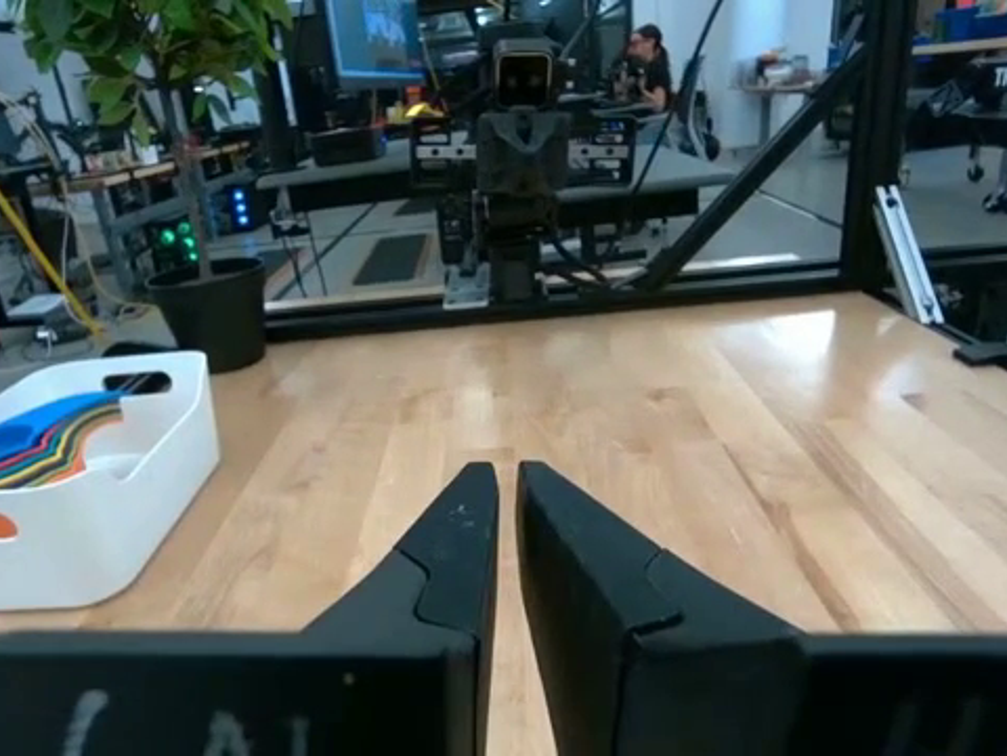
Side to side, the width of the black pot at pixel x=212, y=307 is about 3.8 inches.
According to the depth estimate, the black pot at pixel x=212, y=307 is 26.6 inches from the camera.
